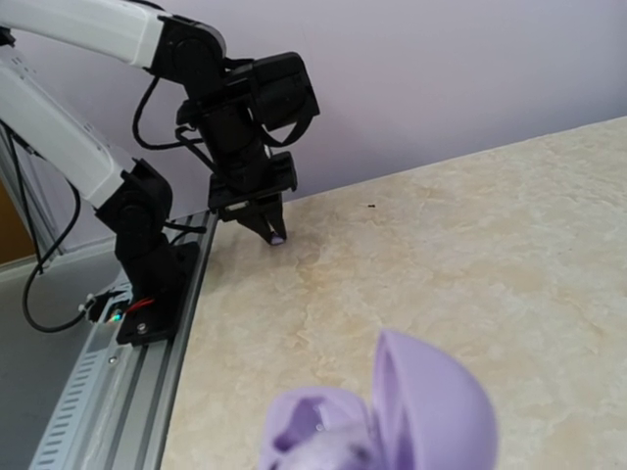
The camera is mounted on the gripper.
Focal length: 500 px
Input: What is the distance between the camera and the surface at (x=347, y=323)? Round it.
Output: 46 centimetres
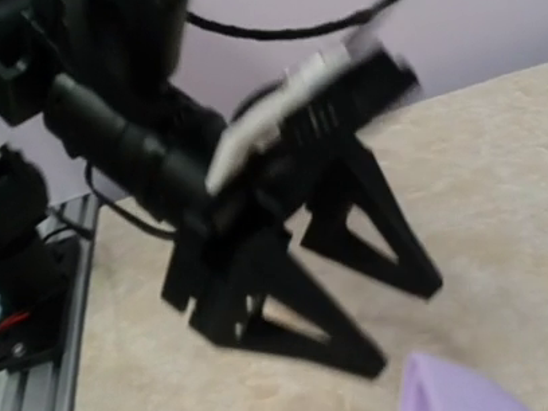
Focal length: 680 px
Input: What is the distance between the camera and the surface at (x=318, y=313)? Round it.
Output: 27 centimetres
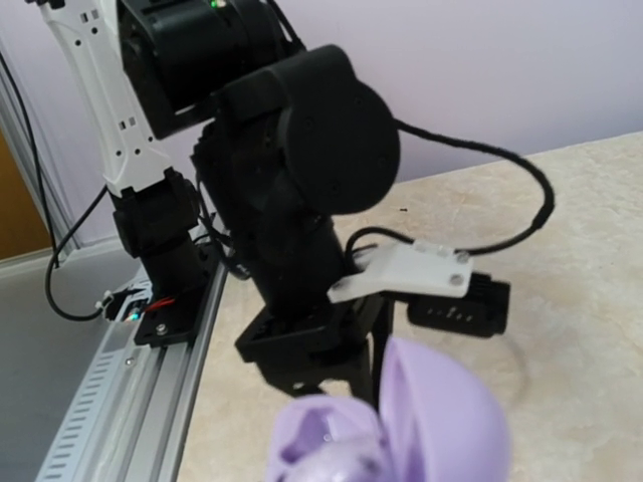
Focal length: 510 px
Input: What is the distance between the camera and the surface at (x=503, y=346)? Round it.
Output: 39 centimetres
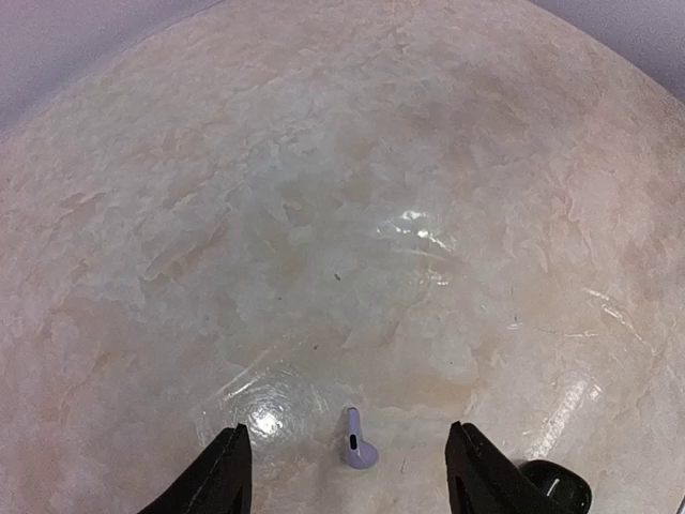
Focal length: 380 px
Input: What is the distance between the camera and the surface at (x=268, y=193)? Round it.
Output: 26 centimetres
